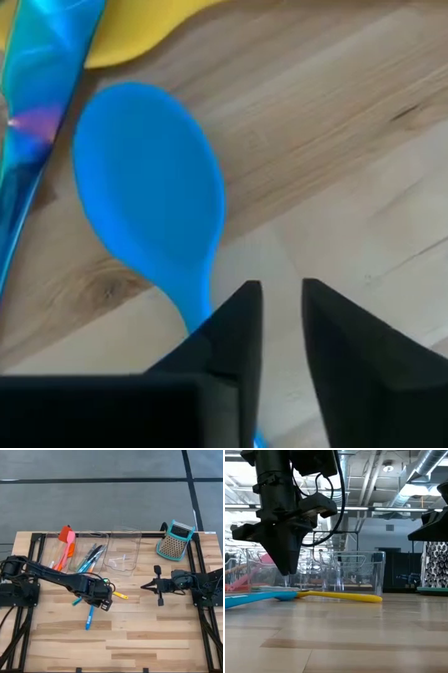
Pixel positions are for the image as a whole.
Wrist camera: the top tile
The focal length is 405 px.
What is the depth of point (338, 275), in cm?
15.6
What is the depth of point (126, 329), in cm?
14.7
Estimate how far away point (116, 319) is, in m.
0.145
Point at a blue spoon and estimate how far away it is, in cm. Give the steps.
Position in the image: (151, 187)
Edges: (100, 91), (209, 295)
Span in the image = sqrt((209 - 100)^2 + (295 - 91)^2) = 231 px
True span: about 7.2 cm
Distance from the camera = focal length * true span / span in the image = 405 * 7.2 / 231 = 12.6 cm
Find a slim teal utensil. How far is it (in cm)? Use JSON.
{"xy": [21, 175], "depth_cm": 12.2}
